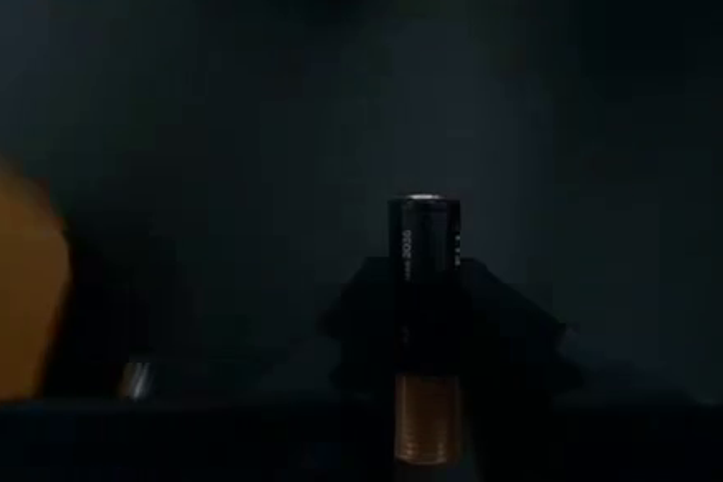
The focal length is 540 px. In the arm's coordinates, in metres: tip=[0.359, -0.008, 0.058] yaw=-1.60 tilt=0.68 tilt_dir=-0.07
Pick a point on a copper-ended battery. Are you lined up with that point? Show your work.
Copper-ended battery: pixel (421, 241)
Where the gripper would land if lowered straight down: (420, 282)
Error right in the picture ≈ -0.001 m
Error up in the picture ≈ 0.006 m
Picture right, in the arm's axes = (cos(yaw), sin(yaw)) = (cos(-1.60), sin(-1.60)) = (-0.029, -1.000)
Picture up, in the arm's axes = (-sin(yaw), cos(yaw)) = (1.000, -0.029)
Move = error right * picture right + error up * picture up = -0.001 * (-0.029, -1.000) + 0.006 * (1.000, -0.029) = (0.006, 0.001) m
Goal = tip + move = (0.359, -0.008) + (0.006, 0.001) = (0.365, -0.007) m
Length of the move = sqrt(0.006^2 + 0.001^2) = 0.006 m
Lined up (within 0.02 m)? 0.006 < 0.02, so yes
